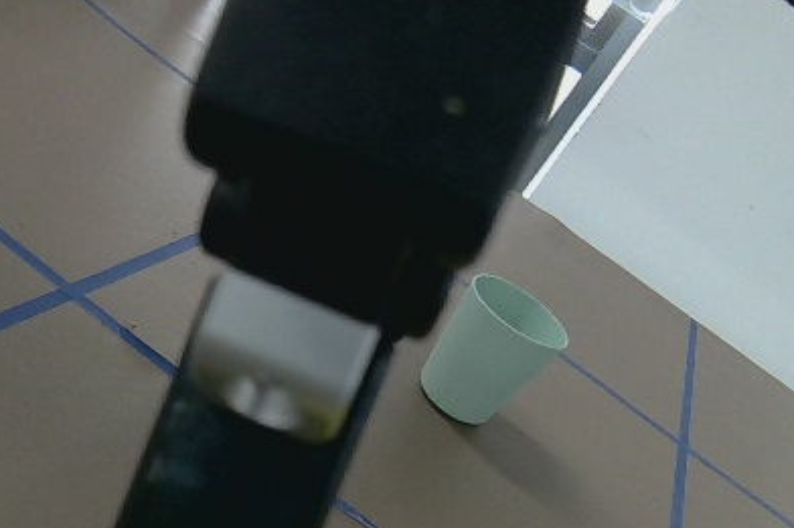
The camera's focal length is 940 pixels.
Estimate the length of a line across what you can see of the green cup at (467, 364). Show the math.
Actual size ≈ 10.5 cm
Endpoints: (431, 401), (535, 298)
Apparent size = √((535 − 431)² + (401 − 298)²) = 146 px
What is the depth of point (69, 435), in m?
0.442
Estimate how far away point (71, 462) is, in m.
0.430
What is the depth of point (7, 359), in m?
0.460
